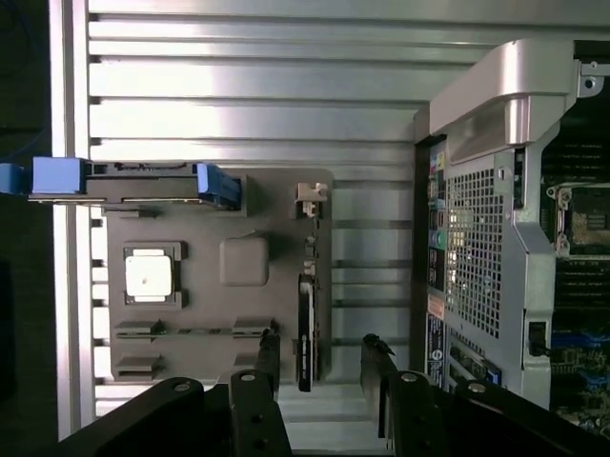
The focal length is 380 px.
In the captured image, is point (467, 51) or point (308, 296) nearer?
point (308, 296)

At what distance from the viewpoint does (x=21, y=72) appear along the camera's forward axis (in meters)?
1.21

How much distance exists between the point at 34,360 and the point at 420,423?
1.52m

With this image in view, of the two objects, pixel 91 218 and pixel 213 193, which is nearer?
pixel 213 193

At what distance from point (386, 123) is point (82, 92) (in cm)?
30.1

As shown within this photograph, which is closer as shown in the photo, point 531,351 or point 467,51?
point 531,351

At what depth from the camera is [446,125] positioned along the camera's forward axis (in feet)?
0.94

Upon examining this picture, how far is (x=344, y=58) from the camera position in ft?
1.21

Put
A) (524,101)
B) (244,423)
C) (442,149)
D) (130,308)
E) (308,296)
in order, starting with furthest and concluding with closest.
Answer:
(130,308) > (442,149) > (308,296) > (524,101) > (244,423)

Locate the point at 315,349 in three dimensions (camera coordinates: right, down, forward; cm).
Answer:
(0.9, 9.3, 29.9)

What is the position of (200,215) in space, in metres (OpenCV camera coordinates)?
(-0.100, -0.017, 0.364)

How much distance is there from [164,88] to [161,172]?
192 millimetres

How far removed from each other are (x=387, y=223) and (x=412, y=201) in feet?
0.11

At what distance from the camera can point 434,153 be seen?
0.35 metres

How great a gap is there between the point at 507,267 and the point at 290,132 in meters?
0.23

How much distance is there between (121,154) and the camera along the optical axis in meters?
0.37

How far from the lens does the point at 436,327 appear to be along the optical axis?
0.36 m

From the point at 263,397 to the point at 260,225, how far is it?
0.924 ft

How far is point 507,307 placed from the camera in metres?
0.23

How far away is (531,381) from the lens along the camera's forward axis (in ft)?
0.70

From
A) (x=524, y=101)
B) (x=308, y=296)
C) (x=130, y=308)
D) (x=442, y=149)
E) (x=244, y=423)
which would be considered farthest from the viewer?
(x=130, y=308)

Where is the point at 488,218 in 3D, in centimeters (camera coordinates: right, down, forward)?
(12.5, -1.0, 25.2)

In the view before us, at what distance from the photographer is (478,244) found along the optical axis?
0.27 metres
